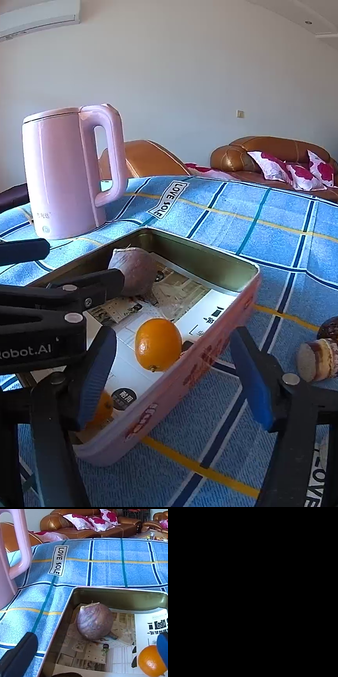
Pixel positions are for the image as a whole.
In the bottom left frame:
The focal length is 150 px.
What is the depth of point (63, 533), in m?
1.900
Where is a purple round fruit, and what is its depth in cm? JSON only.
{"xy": [95, 621], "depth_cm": 18.6}
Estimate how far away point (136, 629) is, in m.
0.215
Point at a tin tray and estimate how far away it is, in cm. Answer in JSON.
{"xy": [120, 592], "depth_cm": 22.7}
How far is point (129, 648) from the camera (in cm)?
18.9
